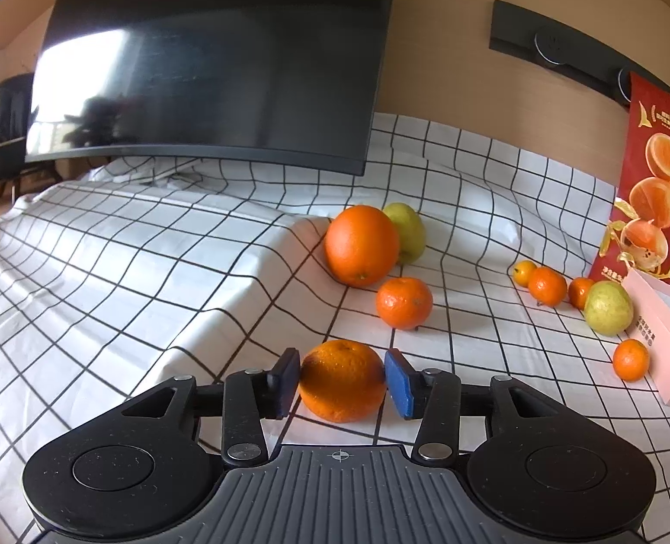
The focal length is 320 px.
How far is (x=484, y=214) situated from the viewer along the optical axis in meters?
0.38

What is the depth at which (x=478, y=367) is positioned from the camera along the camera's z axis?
216 millimetres

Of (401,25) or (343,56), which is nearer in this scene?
(343,56)

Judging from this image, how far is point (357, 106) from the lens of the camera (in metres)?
0.30

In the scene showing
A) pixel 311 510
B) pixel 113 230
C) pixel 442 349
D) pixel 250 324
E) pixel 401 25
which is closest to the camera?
pixel 311 510

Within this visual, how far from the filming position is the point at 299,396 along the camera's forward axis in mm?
173

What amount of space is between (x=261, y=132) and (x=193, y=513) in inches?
14.19

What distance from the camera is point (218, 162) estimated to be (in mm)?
421

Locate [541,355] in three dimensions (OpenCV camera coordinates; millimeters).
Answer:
(179, 72, 232)

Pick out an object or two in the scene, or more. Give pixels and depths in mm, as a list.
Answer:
- mandarin [341,380]: 130 mm
- desk [144,262]: 235 mm
- green pear-like fruit [406,232]: 327 mm
- dark curved monitor [209,77]: 324 mm

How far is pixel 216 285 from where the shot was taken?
0.22m

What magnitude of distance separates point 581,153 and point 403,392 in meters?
0.49

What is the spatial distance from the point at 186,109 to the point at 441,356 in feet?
1.31

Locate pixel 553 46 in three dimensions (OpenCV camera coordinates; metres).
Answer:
(0.303, -0.318, 0.288)

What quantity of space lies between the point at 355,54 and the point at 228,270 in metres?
0.26

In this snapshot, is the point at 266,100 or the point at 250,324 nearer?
the point at 250,324

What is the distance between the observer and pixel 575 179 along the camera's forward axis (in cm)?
37.7

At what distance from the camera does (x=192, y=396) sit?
80mm
